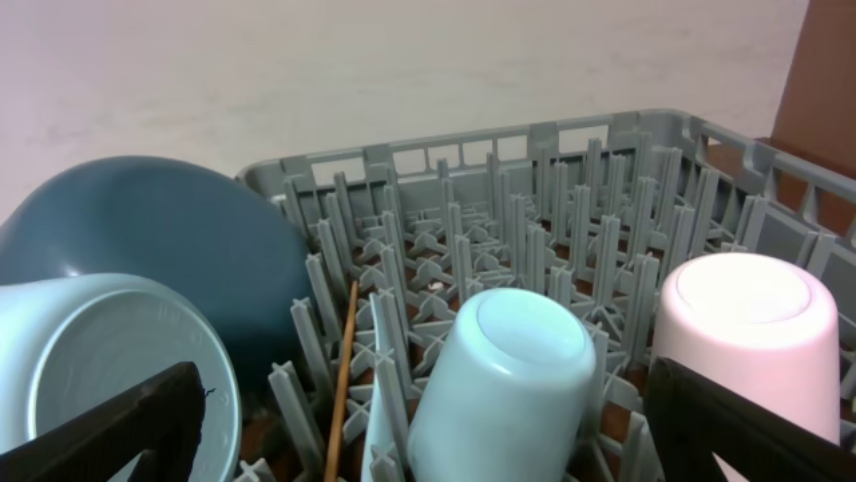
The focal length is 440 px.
Q: Work out how far the grey lattice dishwasher rack seen at (559,218) is from the camera's viewpoint.
Options: 307.4 centimetres | 44.8 centimetres | 85.1 centimetres | 161.7 centimetres
A: 44.8 centimetres
Q: If I wanted my jaws lined up with the grey lattice dishwasher rack seen at (559,218), how far would I slide sideways?
Options: 13.7 centimetres left | 13.7 centimetres right
A: 13.7 centimetres right
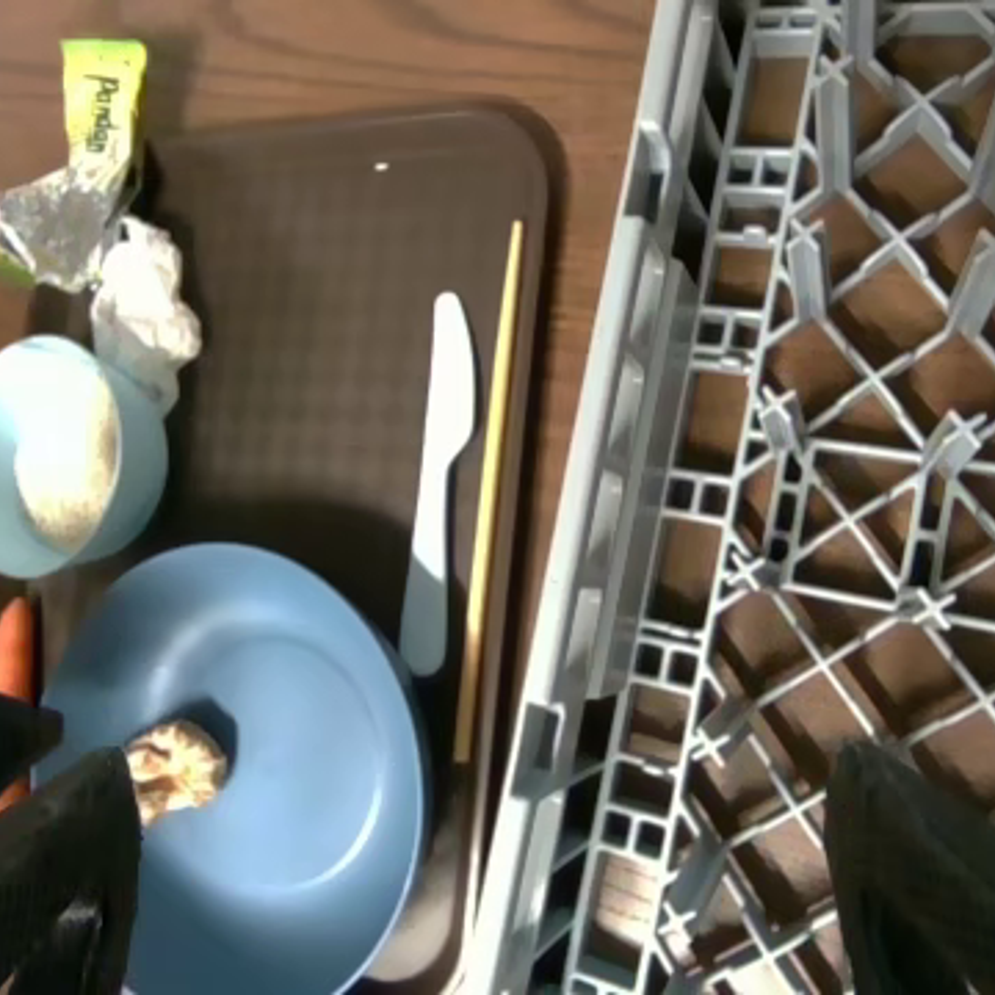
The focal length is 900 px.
Q: Work out how far the grey rack seen at (614,924) is from the camera's viewpoint.
Options: 74.7 centimetres | 35.5 centimetres | 16.9 centimetres
A: 35.5 centimetres
Q: If I wanted my jaws lined up with the grey rack seen at (614,924), how far would I slide sideways?
Options: 4.8 centimetres left | 4.8 centimetres right
A: 4.8 centimetres right
